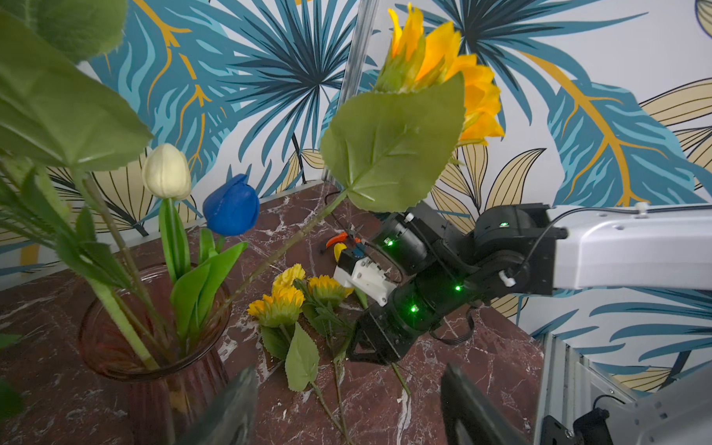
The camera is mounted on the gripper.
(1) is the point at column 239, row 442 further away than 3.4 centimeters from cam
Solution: yes
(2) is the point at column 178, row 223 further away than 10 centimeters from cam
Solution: yes
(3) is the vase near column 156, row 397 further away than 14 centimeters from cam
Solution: yes
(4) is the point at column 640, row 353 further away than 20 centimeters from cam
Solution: yes
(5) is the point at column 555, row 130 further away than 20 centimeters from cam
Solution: yes
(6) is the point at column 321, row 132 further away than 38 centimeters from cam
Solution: yes
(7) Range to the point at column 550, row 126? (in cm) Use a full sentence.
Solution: Along the camera's viewing axis, the point at column 550, row 126 is 52.3 centimeters out.
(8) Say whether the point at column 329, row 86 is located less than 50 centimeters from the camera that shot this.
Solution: no
